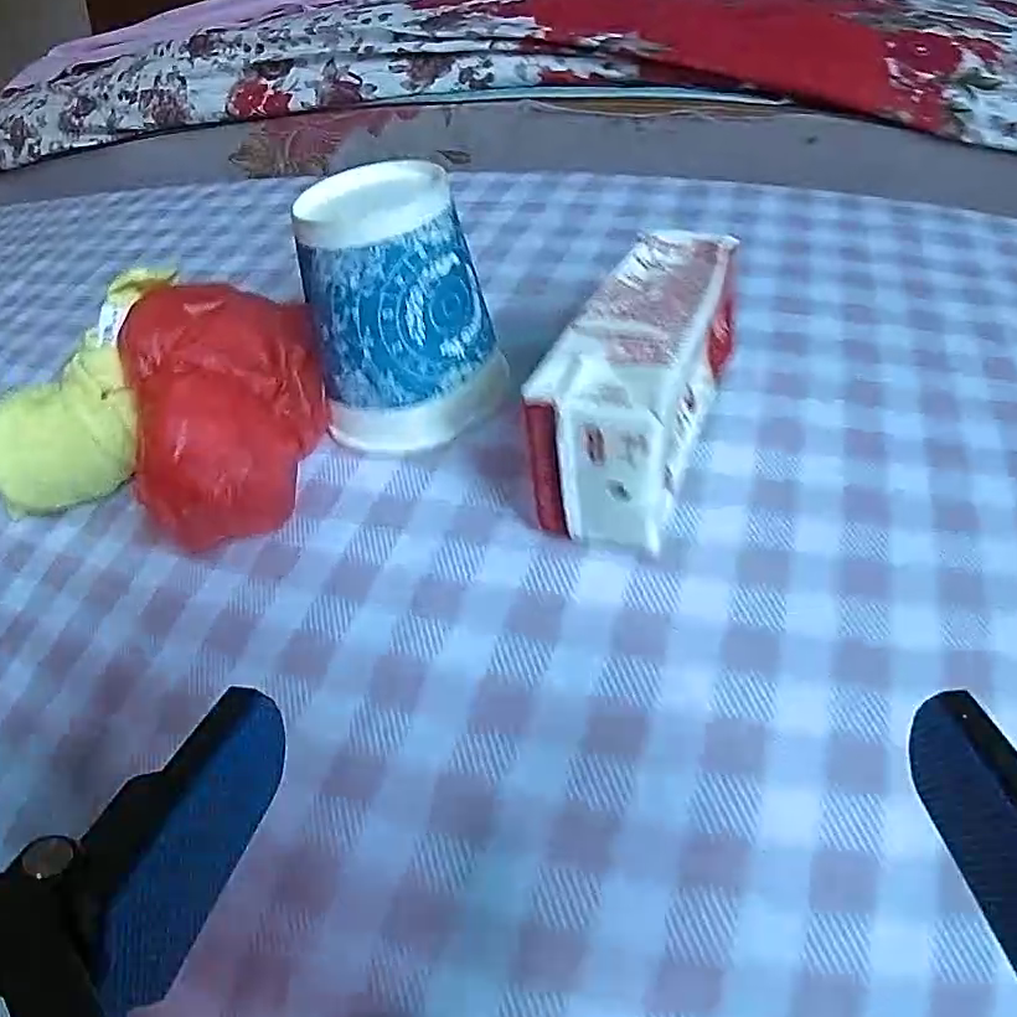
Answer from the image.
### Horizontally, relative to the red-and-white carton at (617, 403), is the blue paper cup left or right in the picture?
Left.

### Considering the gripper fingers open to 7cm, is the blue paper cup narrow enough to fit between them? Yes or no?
Yes.

